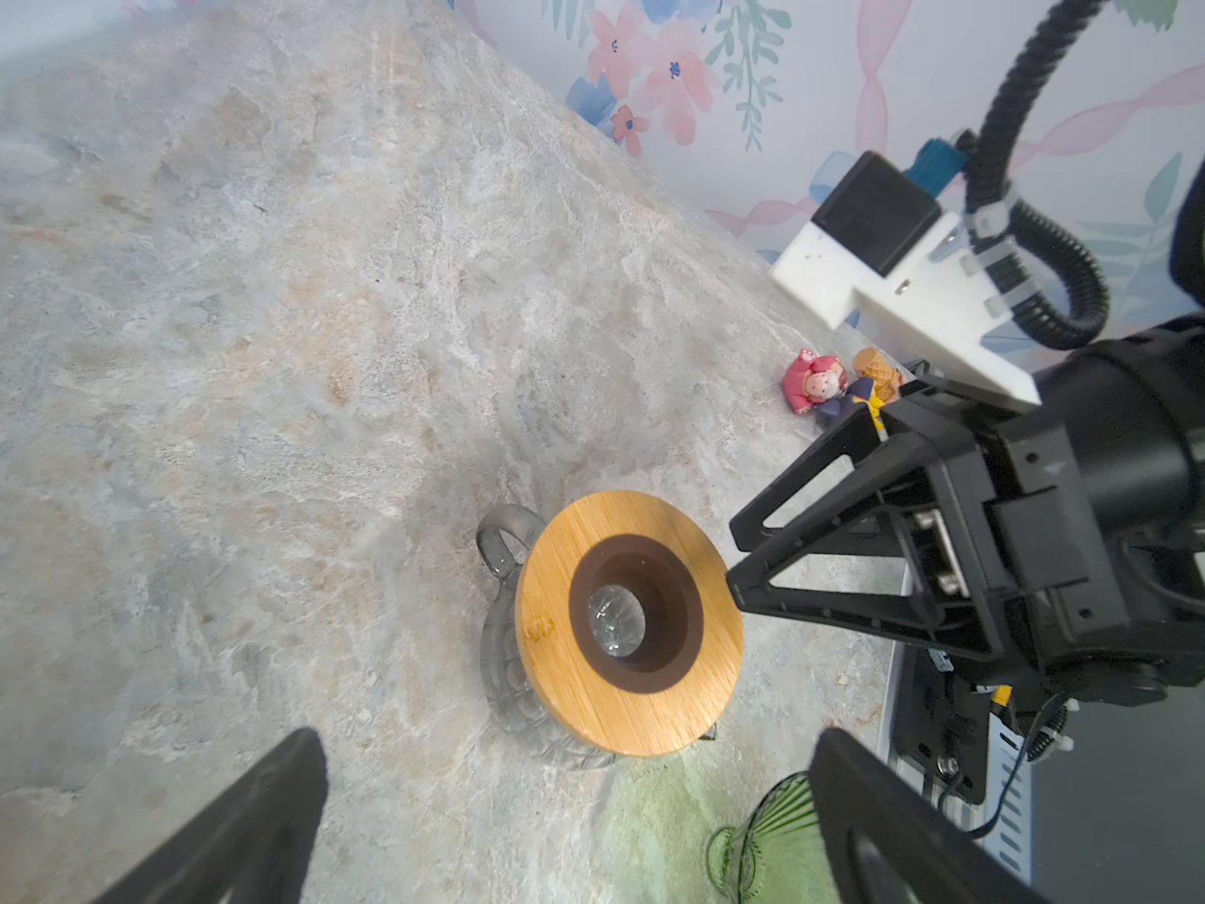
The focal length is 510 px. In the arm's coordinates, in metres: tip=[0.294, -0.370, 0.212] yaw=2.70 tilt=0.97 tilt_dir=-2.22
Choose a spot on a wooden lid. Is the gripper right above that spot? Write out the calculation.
Wooden lid: pixel (639, 704)
Going straight down, the gripper lands at: (459, 747)
Gap right in the image ≈ 0.056 m
Gap up in the image ≈ 0.013 m
Image right, in the arm's axes = (cos(yaw), sin(yaw)) = (cos(2.70), sin(2.70)) = (-0.904, 0.427)
Image up, in the arm's axes = (-sin(yaw), cos(yaw)) = (-0.427, -0.904)
Move = gap right * image right + gap up * image up = 0.056 * (-0.904, 0.427) + 0.013 * (-0.427, -0.904) = (-0.056, 0.012) m
Goal = tip + move = (0.294, -0.370) + (-0.056, 0.012) = (0.238, -0.358) m
Length of the move = sqrt((-0.056)^2 + 0.012^2) = 0.057 m
Lined up (within 0.02 m)? 0.057 >= 0.02, so no
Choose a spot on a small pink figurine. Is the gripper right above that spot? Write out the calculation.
Small pink figurine: pixel (814, 381)
Going straight down, the gripper lands at: (459, 747)
Gap right in the image ≈ 0.265 m
Gap up in the image ≈ 0.249 m
Image right, in the arm's axes = (cos(yaw), sin(yaw)) = (cos(2.70), sin(2.70)) = (-0.904, 0.427)
Image up, in the arm's axes = (-sin(yaw), cos(yaw)) = (-0.427, -0.904)
Move = gap right * image right + gap up * image up = 0.265 * (-0.904, 0.427) + 0.249 * (-0.427, -0.904) = (-0.346, -0.112) m
Goal = tip + move = (0.294, -0.370) + (-0.346, -0.112) = (-0.052, -0.482) m
Length of the move = sqrt((-0.346)^2 + (-0.112)^2) = 0.364 m
Lined up (within 0.02 m)? 0.364 >= 0.02, so no
